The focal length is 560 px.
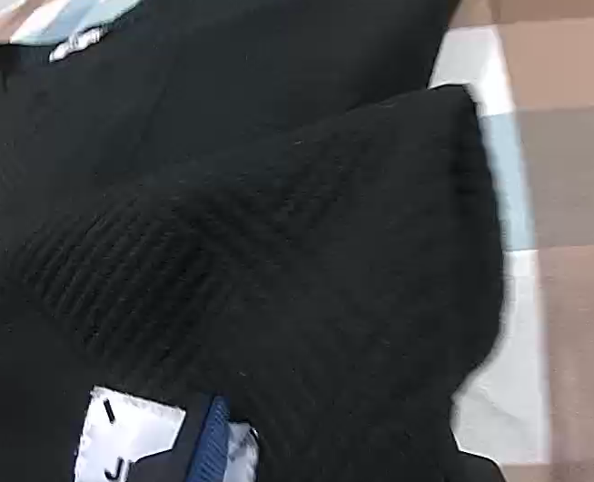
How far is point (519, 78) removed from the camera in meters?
0.211

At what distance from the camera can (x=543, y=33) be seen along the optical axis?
225 millimetres

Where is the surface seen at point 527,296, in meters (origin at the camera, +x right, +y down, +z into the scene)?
(0.067, 0.016, 0.153)

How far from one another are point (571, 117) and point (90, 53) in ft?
1.025

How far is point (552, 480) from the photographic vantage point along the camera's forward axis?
0.390 feet

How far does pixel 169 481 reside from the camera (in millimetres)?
87

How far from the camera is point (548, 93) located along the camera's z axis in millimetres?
201

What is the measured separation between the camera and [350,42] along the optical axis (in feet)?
0.744

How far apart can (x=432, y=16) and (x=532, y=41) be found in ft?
0.155

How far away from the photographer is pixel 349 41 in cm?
22.7

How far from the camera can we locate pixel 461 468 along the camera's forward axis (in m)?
0.089

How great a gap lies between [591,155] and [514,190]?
33mm

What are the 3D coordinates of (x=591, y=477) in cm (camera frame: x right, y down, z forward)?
(7.4, 5.8, 11.6)

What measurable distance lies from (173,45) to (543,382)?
25.8 centimetres

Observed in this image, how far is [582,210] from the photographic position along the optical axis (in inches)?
6.44

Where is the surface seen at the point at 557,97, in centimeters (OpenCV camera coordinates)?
(10.2, -5.8, 19.8)
